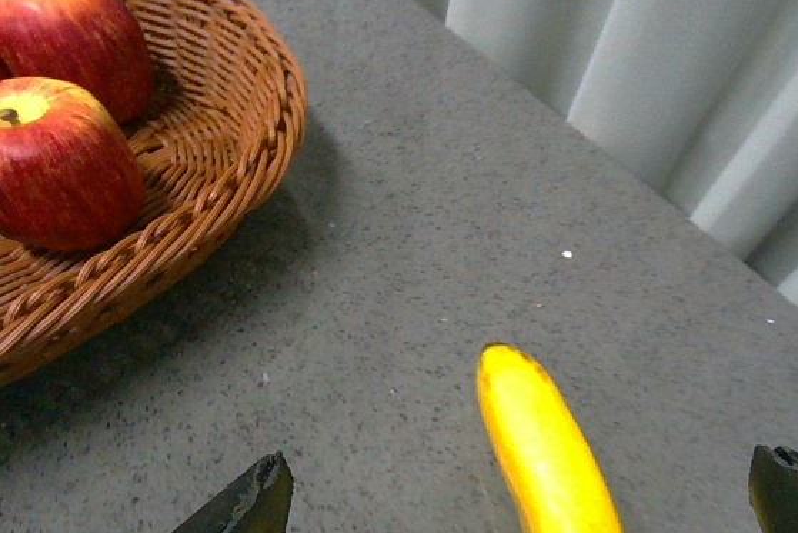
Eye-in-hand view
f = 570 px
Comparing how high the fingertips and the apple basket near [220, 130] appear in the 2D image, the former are lower.
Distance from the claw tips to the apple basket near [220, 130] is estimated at 304 millimetres.
